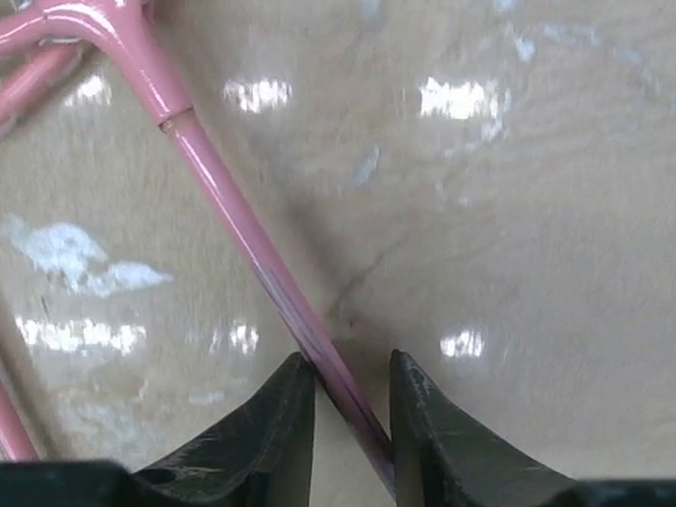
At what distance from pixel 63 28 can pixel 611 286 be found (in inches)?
5.26

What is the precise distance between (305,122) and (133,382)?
0.079 metres

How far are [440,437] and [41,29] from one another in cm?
10.6

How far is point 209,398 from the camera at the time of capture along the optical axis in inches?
6.04

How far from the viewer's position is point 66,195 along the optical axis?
0.141m

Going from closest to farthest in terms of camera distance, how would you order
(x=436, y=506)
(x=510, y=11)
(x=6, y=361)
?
(x=436, y=506), (x=510, y=11), (x=6, y=361)

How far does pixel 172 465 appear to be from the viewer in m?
0.078

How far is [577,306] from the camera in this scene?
0.146 meters

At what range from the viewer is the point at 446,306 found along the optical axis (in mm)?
147

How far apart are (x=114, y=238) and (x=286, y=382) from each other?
58 millimetres

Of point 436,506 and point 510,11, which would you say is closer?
point 436,506

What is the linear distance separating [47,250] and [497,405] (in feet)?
0.387

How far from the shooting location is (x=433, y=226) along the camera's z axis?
14.2 centimetres

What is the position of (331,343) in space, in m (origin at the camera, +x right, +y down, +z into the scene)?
(-0.002, 0.020, 0.135)

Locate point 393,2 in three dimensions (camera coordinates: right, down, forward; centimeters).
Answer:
(1.2, -5.4, 13.1)

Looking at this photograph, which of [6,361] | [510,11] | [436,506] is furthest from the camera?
[6,361]

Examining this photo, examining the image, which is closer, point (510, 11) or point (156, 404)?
point (510, 11)

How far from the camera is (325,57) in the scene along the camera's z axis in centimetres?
13.4

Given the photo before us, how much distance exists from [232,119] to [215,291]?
0.041 m

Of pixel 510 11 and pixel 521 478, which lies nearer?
pixel 521 478

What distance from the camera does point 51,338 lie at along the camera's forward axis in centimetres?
15.0

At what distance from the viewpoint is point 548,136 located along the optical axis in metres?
0.137

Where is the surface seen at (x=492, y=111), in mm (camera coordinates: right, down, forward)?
(35, -32, 136)
